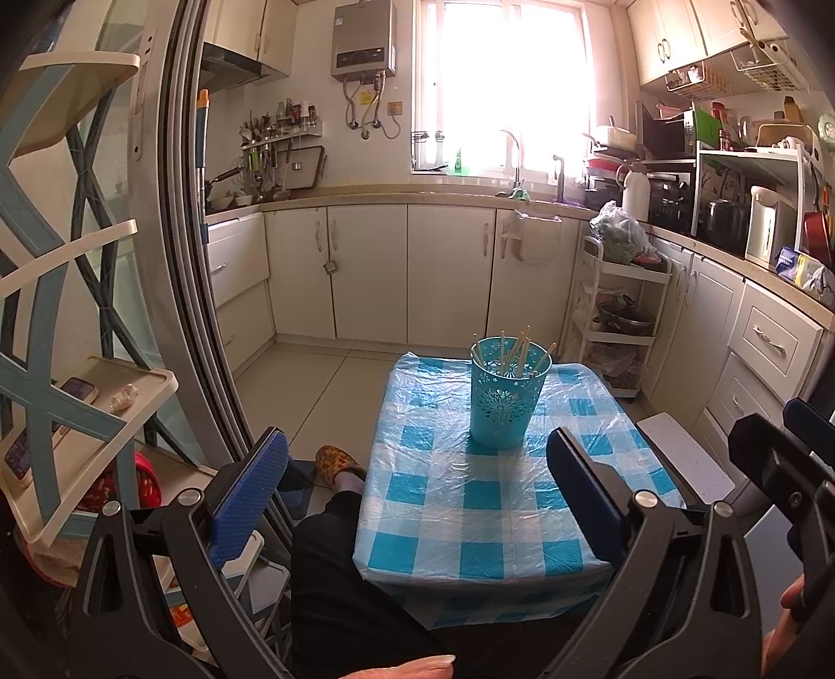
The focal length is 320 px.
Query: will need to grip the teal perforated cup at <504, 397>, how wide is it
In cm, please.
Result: 10.9 cm
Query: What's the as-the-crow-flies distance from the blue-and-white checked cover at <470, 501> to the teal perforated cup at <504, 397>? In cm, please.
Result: 16.2 cm
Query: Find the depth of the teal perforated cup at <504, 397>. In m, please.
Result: 0.454 m
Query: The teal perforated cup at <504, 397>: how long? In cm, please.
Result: 19.6 cm
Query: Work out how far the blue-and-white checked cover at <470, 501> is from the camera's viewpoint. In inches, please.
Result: 16.5 in
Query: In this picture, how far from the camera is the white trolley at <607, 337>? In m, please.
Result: 1.115 m
